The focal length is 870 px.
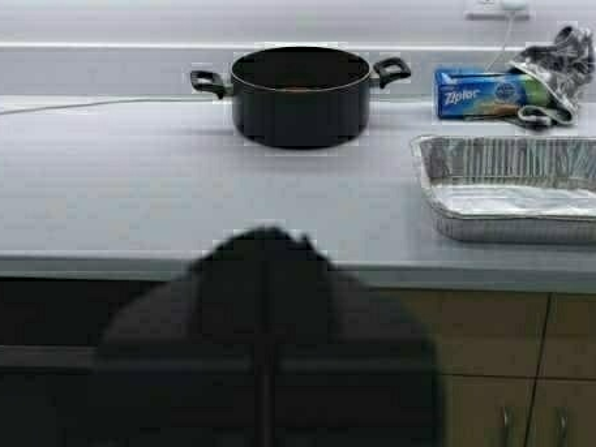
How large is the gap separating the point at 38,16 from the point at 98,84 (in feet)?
0.500

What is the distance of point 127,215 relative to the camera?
3.769ft

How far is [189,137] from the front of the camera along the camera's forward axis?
138.5 cm

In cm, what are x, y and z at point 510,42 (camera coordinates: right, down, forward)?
(35.9, -30.8, 148.0)

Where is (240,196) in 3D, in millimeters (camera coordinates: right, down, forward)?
(-80, -38, 1200)

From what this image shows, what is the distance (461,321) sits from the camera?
108.9 cm

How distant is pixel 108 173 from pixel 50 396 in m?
0.332

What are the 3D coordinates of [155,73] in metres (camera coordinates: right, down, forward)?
(-0.250, -0.264, 1.519)

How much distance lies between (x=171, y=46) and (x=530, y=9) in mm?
609

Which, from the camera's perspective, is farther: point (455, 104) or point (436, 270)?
point (455, 104)

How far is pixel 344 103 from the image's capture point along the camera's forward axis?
4.336ft

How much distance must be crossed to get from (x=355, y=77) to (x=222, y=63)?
0.238m

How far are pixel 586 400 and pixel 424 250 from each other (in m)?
0.309

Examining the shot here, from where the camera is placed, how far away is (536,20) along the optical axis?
1.463 m

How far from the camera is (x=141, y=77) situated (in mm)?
1523

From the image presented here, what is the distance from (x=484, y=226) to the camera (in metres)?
1.061

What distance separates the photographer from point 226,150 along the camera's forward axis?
1.337 meters

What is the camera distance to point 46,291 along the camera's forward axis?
1.118m

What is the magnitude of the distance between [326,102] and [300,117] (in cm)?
4.5

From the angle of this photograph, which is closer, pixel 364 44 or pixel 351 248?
pixel 351 248
